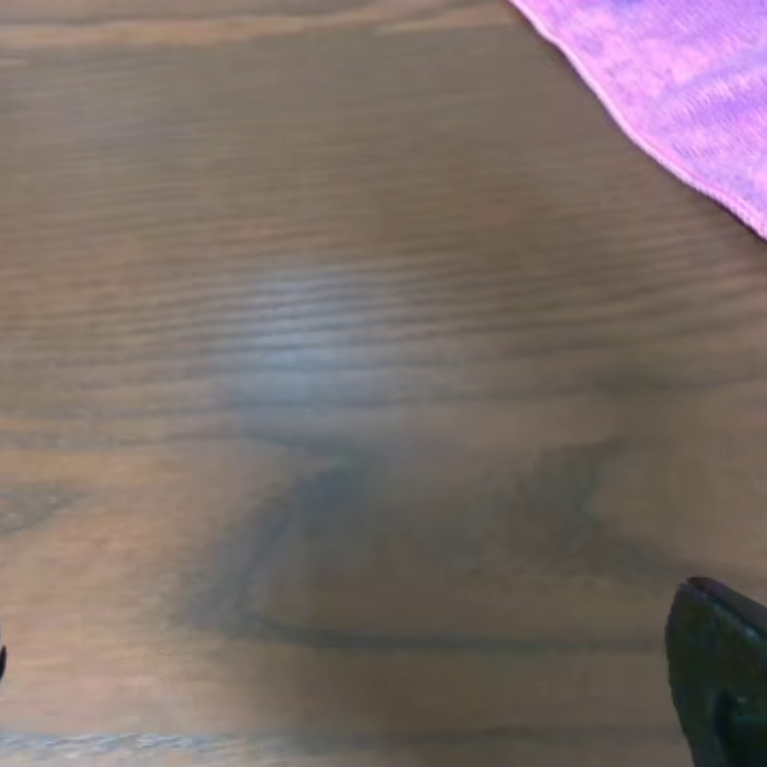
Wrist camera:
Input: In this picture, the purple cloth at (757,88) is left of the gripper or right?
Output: Should be right.
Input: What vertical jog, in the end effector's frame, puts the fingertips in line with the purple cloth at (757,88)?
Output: 6.5 centimeters up in the wrist view.
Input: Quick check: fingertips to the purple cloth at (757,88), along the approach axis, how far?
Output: Roughly 19.8 centimeters ahead of the tips.
